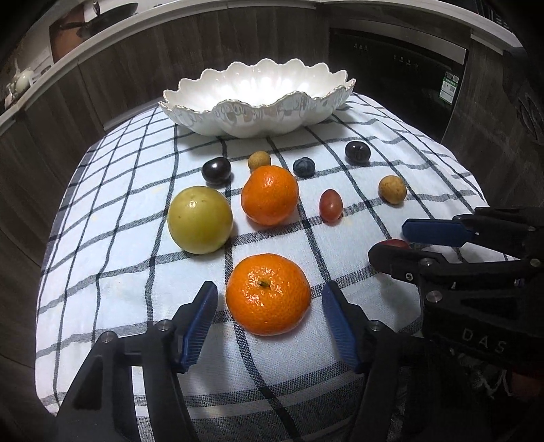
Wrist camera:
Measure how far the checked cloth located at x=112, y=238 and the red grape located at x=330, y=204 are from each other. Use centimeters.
approximately 20.4 centimeters
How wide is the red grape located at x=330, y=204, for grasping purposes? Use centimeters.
approximately 2.0 centimeters
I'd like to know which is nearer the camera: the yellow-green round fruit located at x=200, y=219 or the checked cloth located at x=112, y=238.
the yellow-green round fruit
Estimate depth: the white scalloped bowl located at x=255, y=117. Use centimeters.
approximately 18.4 centimeters
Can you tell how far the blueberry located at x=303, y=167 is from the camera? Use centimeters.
approximately 18.9 centimeters
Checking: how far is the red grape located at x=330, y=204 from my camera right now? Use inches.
approximately 6.0 inches
